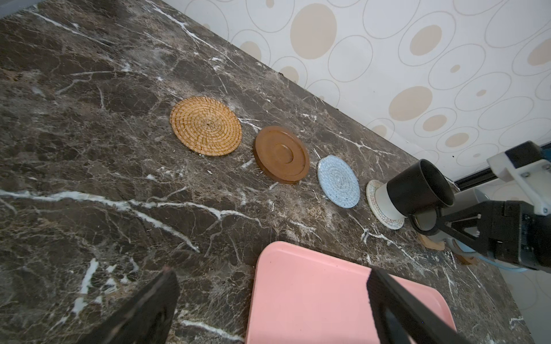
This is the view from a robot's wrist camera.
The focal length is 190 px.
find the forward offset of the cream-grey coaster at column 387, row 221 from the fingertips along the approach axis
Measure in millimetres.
Around 247 mm forward.

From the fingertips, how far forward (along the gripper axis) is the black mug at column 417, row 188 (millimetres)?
Around 223 mm forward.

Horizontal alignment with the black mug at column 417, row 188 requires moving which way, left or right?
That's right.

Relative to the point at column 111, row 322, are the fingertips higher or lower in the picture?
In the picture, the fingertips appear higher than the point at column 111, row 322.

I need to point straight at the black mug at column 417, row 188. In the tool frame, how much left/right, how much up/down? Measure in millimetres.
In the gripper's frame, pointing the fingers straight at the black mug at column 417, row 188 calls for a shift of 254 mm to the right and 86 mm down.

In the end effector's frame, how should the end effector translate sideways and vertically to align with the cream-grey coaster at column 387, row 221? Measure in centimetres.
Aligning the claw with the cream-grey coaster at column 387, row 221 in gripper coordinates takes 23.8 cm to the right and 17.5 cm down.

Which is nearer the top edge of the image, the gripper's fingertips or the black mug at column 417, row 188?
The black mug at column 417, row 188 is nearer the top of the image than the gripper's fingertips.

